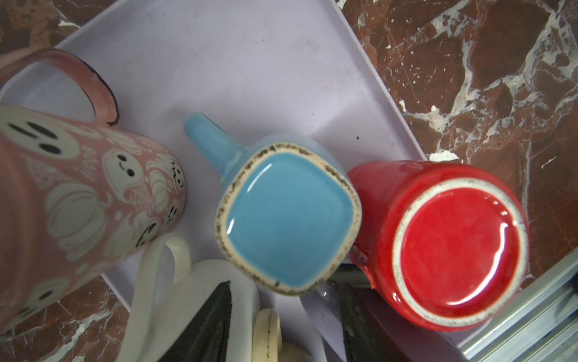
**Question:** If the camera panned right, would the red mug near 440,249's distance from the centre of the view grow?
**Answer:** no

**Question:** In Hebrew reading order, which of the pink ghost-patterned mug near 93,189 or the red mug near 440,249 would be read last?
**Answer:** the pink ghost-patterned mug

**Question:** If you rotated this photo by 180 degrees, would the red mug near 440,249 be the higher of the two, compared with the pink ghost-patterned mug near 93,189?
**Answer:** yes

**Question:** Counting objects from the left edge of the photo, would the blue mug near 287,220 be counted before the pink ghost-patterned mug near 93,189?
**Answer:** no

